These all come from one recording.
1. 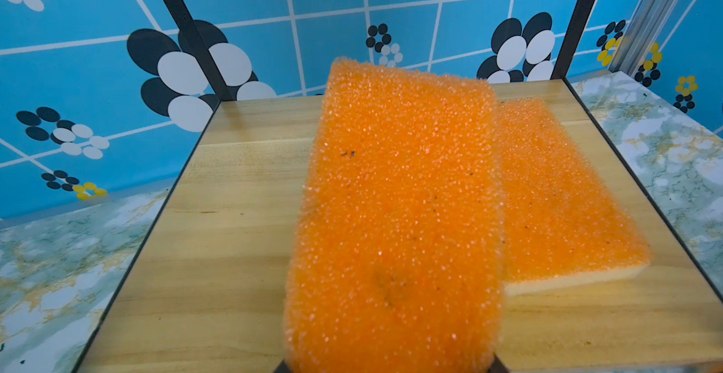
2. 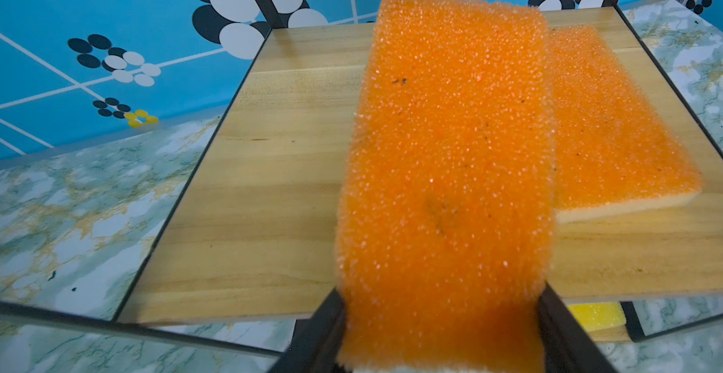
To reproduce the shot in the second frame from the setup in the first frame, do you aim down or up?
Down
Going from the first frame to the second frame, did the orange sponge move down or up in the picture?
Up
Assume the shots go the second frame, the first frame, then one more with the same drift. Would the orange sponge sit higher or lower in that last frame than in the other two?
Lower
